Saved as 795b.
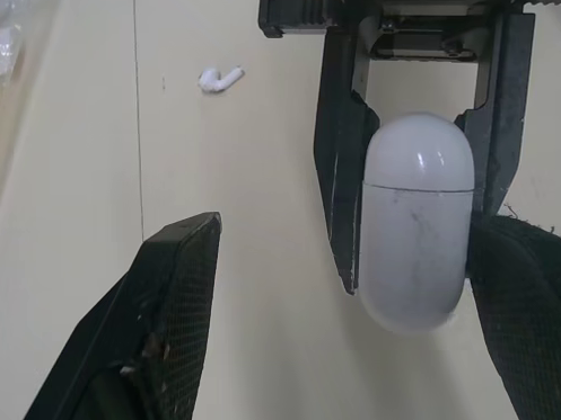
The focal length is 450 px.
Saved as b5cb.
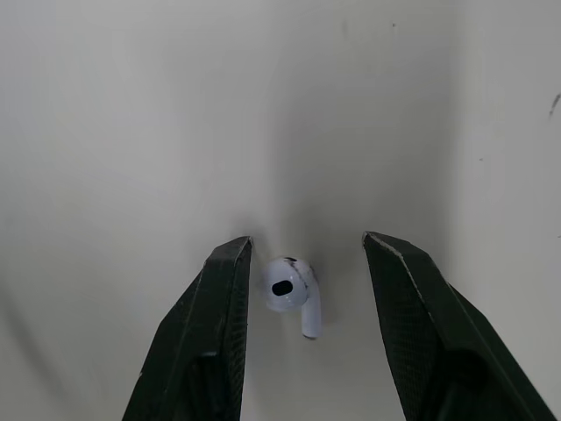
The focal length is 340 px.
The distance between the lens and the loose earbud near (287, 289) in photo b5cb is 102 mm.
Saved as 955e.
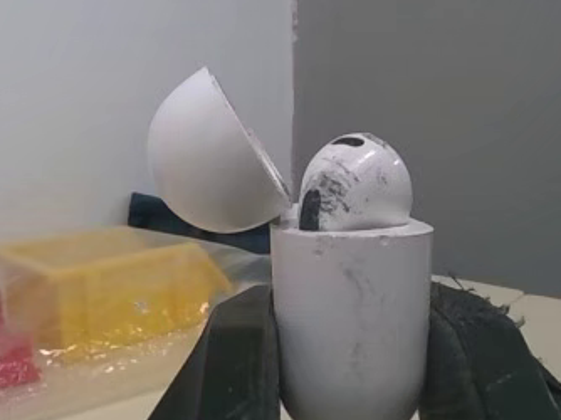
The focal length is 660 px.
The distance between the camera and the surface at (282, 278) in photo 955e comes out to 82 mm.
